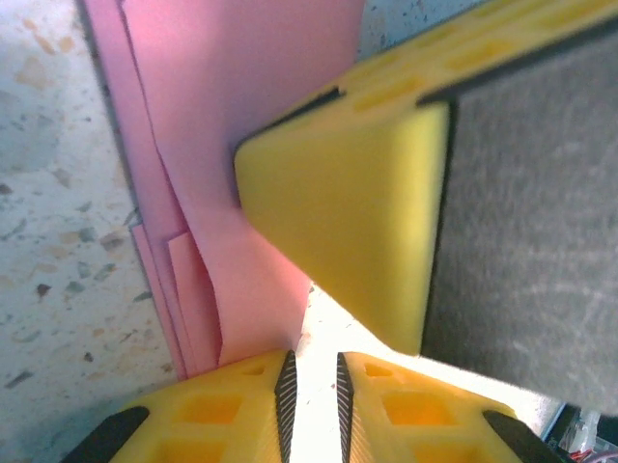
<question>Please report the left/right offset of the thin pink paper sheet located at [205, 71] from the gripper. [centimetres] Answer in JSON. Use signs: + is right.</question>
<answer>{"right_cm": -1.9}</answer>
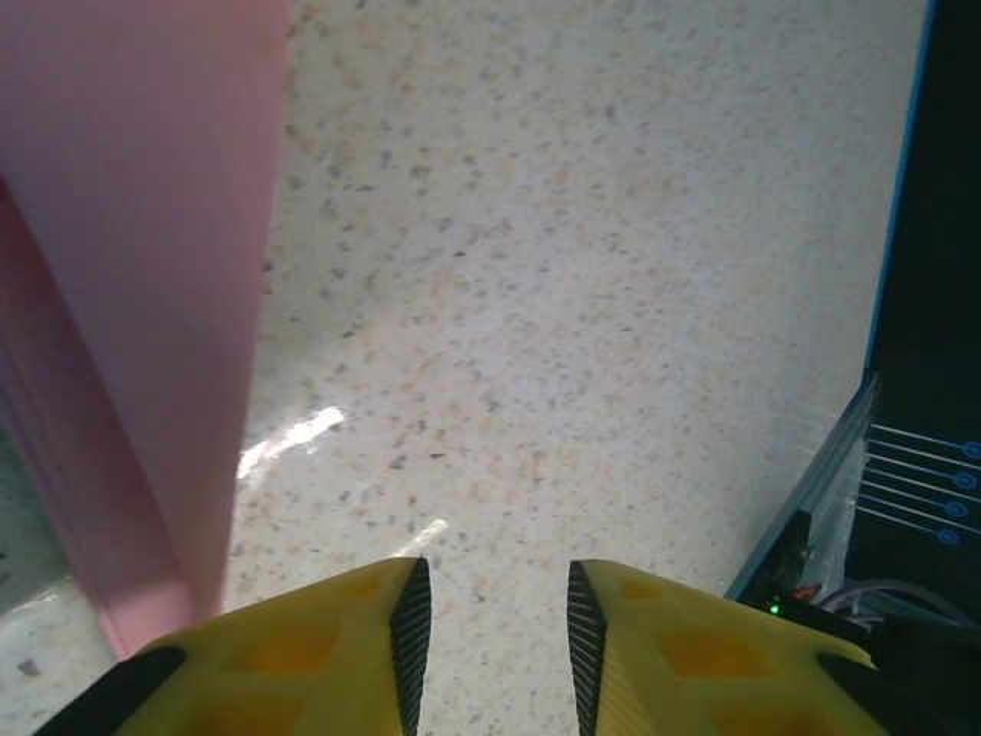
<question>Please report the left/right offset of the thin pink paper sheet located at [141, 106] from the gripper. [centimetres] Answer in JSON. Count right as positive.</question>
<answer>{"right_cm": -5.1}</answer>
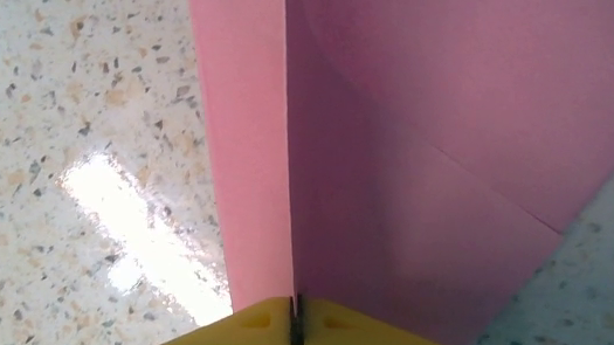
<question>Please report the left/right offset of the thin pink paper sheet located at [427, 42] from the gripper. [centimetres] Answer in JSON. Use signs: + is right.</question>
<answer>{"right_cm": 2.7}</answer>
